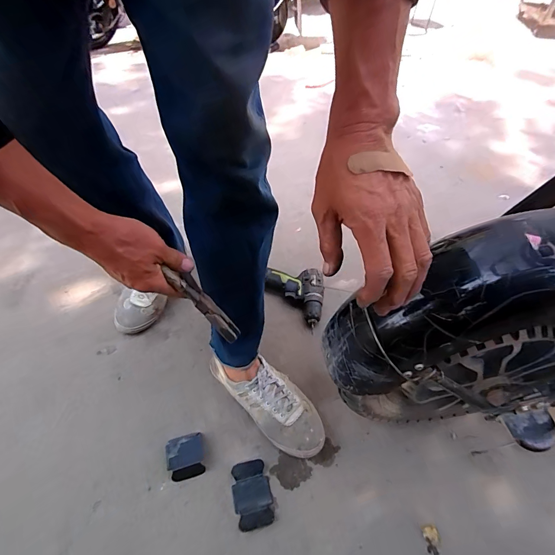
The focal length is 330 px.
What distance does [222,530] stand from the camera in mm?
508

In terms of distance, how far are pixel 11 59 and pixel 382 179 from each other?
0.402m

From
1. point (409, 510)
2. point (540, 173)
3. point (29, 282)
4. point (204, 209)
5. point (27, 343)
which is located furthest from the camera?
point (540, 173)

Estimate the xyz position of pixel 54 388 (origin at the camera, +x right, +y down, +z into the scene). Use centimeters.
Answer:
(-44.2, 22.1, 65.2)

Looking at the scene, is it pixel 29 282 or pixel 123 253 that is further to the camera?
pixel 29 282

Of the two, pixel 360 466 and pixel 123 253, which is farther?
pixel 360 466

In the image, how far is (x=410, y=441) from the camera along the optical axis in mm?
600

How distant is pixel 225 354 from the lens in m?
0.575

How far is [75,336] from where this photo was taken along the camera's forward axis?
2.385 ft

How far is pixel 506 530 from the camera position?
523 mm

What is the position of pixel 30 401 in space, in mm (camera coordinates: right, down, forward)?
(-473, 238, 629)

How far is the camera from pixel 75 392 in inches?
25.46

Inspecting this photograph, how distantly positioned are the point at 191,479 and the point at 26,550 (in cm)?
24.2

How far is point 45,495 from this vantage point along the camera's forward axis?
525 millimetres

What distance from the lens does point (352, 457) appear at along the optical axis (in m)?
0.581

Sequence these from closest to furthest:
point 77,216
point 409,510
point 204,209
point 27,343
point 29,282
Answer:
1. point 77,216
2. point 204,209
3. point 409,510
4. point 27,343
5. point 29,282

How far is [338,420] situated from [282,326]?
23.8 centimetres

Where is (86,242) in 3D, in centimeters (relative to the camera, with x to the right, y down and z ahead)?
(-18.4, -3.4, 31.6)

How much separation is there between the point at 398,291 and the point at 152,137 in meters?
1.630

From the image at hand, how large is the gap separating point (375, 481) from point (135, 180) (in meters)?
0.649

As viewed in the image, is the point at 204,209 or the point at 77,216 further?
the point at 204,209

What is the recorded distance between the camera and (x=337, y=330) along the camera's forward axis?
1.345 ft

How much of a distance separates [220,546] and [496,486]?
0.470 m
